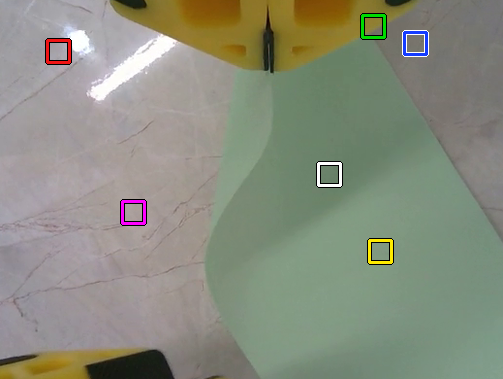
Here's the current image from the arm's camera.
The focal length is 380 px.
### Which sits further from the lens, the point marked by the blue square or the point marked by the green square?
The point marked by the blue square.

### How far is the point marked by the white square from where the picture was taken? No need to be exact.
Roughly 144 mm.

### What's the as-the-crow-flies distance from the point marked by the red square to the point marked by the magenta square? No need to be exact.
Roughly 73 mm.

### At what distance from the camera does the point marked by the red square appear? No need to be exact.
Roughly 161 mm.

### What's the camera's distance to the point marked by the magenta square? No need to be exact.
Roughly 165 mm.

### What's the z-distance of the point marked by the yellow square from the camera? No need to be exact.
Roughly 144 mm.

